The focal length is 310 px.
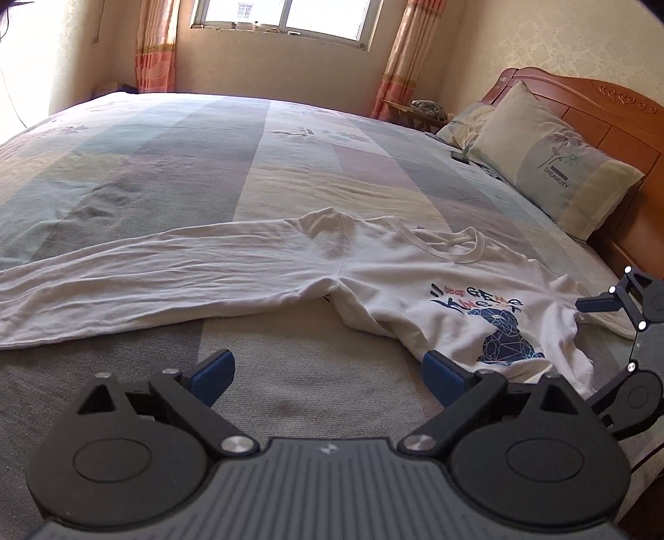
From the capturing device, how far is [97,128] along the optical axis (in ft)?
1.888

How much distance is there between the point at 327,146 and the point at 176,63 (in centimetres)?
206.6

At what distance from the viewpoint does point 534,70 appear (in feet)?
3.592

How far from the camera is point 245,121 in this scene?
2.574 ft

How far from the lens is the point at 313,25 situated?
5.952ft

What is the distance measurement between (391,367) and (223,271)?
177 millimetres

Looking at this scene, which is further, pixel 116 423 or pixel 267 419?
pixel 267 419

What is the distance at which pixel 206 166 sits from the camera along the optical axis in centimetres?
47.4

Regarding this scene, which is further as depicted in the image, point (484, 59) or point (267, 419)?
point (484, 59)

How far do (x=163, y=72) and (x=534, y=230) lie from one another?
7.928 ft

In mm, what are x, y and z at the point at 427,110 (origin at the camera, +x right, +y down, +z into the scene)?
(610, -1049, 1646)

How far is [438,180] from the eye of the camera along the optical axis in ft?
2.348

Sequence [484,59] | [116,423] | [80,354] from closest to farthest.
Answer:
[116,423] → [80,354] → [484,59]

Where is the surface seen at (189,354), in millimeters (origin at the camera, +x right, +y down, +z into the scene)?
(-104, 55, 212)

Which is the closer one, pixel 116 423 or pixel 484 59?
pixel 116 423

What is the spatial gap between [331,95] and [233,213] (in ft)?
7.291

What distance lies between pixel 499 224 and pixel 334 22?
228.7 cm

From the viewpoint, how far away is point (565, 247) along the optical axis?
65.3 centimetres

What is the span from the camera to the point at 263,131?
71.4 cm

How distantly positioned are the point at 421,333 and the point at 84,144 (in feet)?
2.464

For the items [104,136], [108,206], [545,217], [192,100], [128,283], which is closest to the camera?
[128,283]

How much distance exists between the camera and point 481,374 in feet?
0.306

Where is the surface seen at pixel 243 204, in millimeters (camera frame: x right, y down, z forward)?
(-115, -103, 398)
